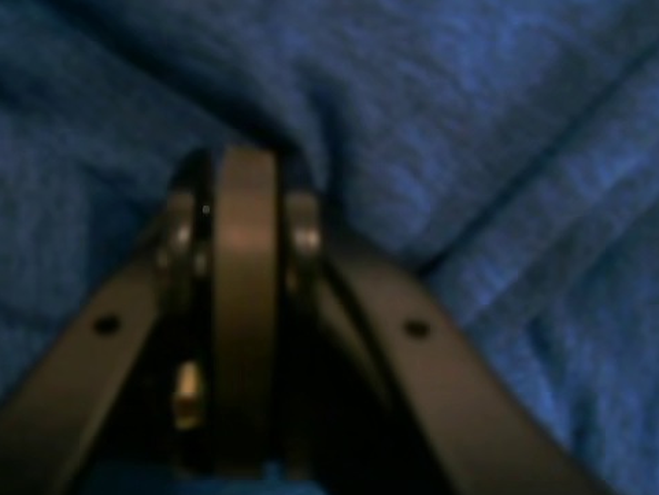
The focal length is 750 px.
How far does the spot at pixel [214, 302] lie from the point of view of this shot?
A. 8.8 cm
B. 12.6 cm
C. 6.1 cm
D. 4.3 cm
A. 8.8 cm
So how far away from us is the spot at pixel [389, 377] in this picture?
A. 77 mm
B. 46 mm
A. 77 mm
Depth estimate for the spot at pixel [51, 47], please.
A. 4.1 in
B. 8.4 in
A. 4.1 in
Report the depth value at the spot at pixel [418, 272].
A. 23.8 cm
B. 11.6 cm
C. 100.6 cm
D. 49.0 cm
B. 11.6 cm
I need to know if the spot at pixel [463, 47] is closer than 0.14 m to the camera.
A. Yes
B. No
A. Yes
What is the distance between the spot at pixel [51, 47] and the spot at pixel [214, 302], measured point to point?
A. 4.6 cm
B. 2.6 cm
A. 4.6 cm
